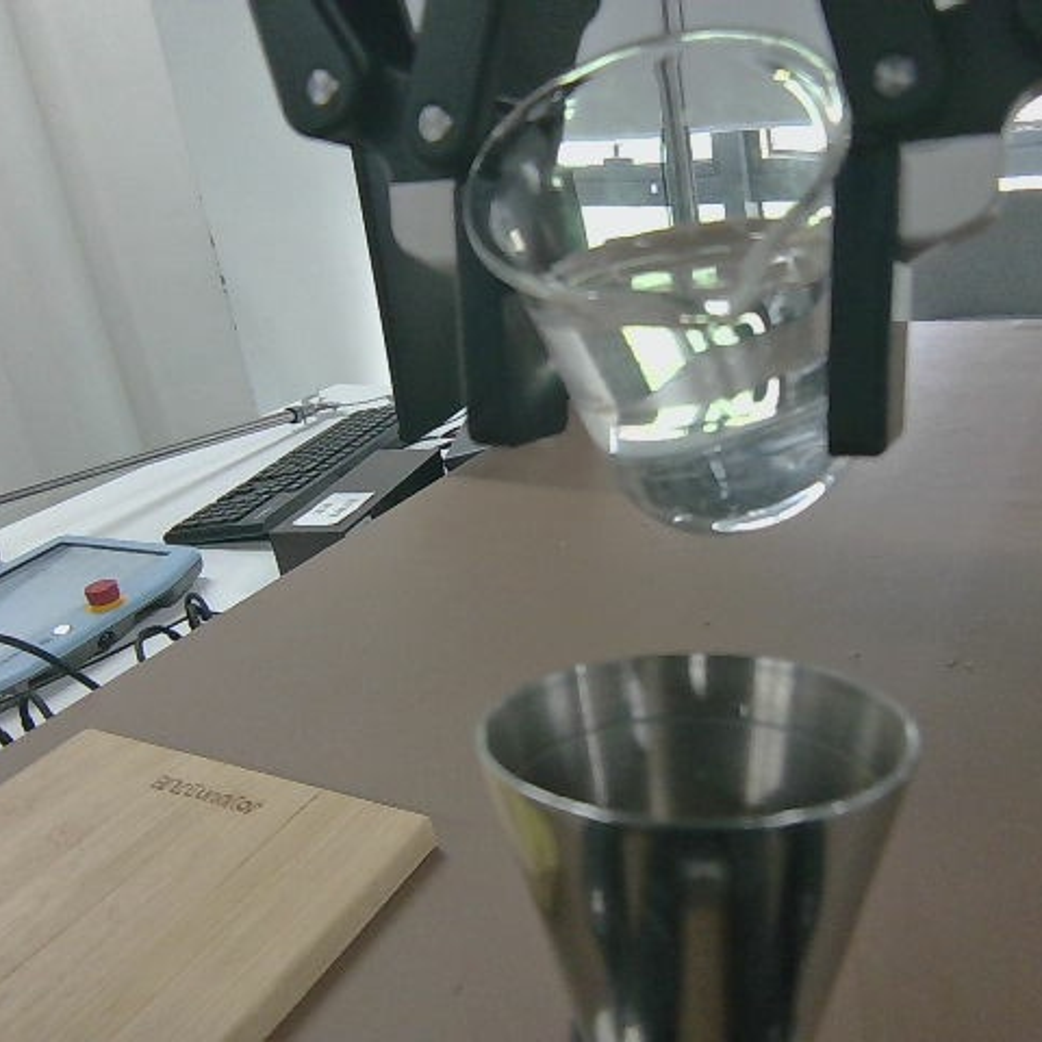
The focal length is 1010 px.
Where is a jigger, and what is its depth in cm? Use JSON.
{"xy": [695, 804], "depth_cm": 28.6}
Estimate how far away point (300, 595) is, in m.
0.73
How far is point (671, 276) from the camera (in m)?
0.16
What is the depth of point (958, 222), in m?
0.14
